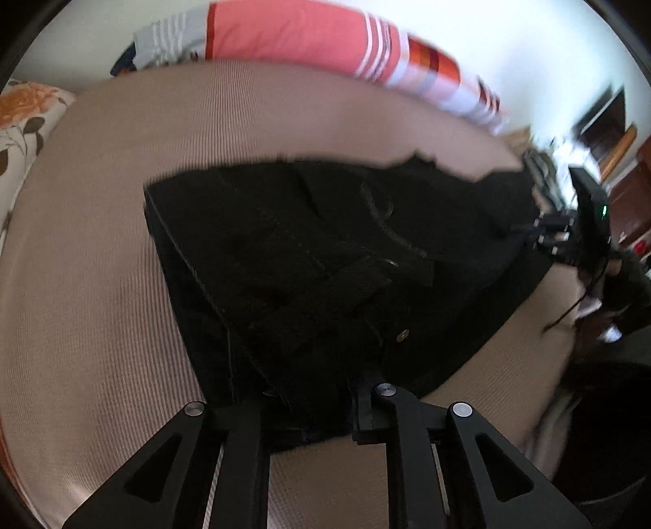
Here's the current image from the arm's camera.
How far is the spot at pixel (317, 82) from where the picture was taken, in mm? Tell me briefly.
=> It's 319 millimeters away.
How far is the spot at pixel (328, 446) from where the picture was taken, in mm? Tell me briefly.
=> It's 122 millimeters away.
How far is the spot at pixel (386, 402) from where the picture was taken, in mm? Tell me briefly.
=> It's 71 millimeters away.
